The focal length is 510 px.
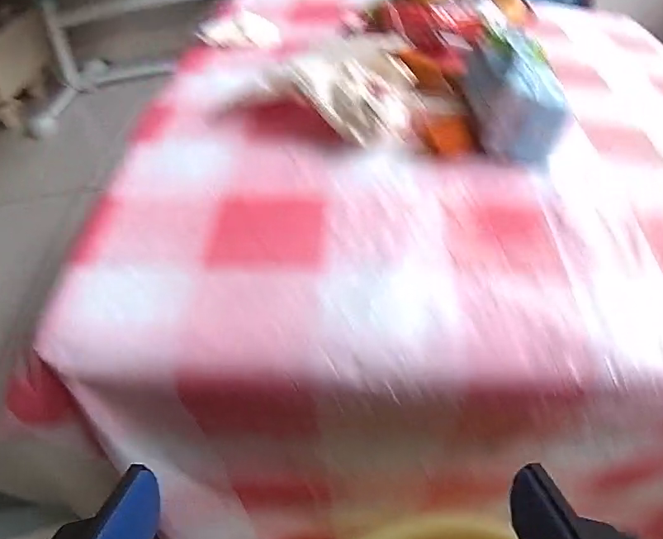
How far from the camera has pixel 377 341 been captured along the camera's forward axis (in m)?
0.20

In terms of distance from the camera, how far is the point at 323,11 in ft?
1.57

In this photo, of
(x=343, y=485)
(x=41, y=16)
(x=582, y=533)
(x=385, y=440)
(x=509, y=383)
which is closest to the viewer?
(x=582, y=533)

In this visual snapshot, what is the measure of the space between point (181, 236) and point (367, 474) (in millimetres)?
155

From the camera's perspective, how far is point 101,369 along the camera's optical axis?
19.5cm

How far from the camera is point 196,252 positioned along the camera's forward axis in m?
0.24

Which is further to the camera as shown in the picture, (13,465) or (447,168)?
(13,465)

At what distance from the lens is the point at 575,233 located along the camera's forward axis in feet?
0.79

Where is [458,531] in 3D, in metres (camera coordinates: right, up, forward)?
(0.085, -0.171, 0.297)

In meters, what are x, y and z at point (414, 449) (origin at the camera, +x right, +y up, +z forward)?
(0.039, -0.082, 0.222)

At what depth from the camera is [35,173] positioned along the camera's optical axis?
1.11 meters

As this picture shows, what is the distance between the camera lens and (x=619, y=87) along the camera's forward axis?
373 mm

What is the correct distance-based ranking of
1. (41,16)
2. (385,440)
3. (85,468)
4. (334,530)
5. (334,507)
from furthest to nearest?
(41,16)
(85,468)
(334,530)
(334,507)
(385,440)

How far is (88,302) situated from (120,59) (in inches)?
64.56

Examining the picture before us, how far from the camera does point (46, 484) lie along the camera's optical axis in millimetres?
577

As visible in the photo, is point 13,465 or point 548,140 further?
point 13,465

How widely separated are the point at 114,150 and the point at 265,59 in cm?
88.1

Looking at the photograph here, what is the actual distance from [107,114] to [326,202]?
1.25 m

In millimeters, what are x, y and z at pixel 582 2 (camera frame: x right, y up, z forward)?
(660, 737, 1116)

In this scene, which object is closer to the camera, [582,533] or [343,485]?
[582,533]

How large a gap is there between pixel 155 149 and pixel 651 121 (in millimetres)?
363

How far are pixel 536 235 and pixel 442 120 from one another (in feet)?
0.30

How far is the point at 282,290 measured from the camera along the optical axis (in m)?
0.22
